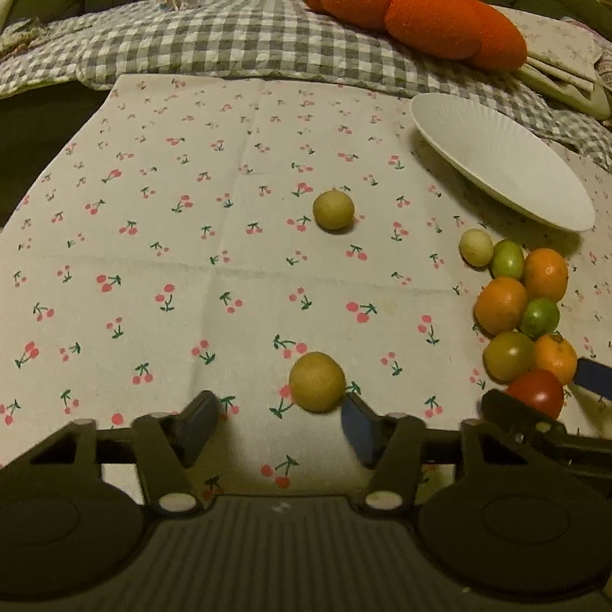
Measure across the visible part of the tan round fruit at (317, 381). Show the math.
Actual size: about 2.7 cm
Opposite edges: (300, 406), (334, 359)
Size in pixels = sqrt((334 - 300)^2 + (406 - 359)^2) = 58 px
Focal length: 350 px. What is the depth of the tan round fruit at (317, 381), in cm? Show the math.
Distance from the camera = focal length * actual size / size in pixels = 350 * 2.7 / 58 = 16.3 cm
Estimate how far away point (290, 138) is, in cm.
28.3
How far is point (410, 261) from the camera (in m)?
0.22
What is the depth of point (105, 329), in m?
0.18
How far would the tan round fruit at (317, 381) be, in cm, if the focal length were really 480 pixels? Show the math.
Distance from the camera = focal length * actual size / size in pixels = 480 * 2.7 / 58 = 22.3 cm
